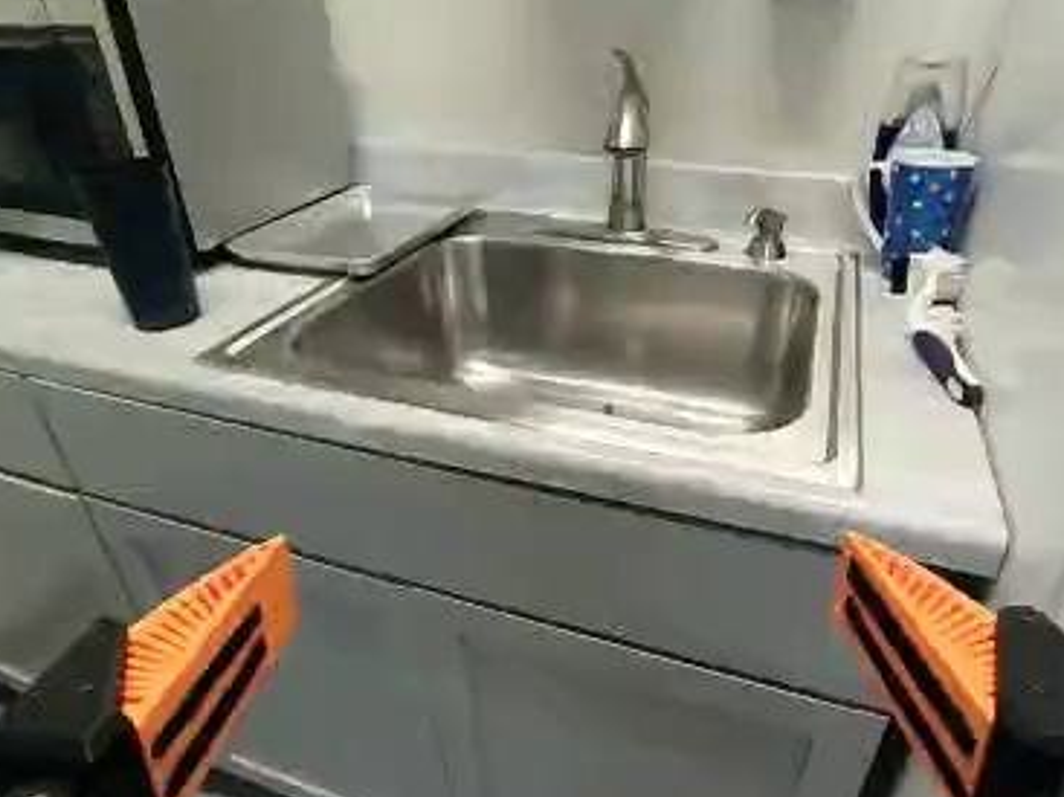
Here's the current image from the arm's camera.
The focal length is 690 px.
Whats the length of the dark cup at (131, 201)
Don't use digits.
seventeen centimetres

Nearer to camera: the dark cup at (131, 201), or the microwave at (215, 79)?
the dark cup

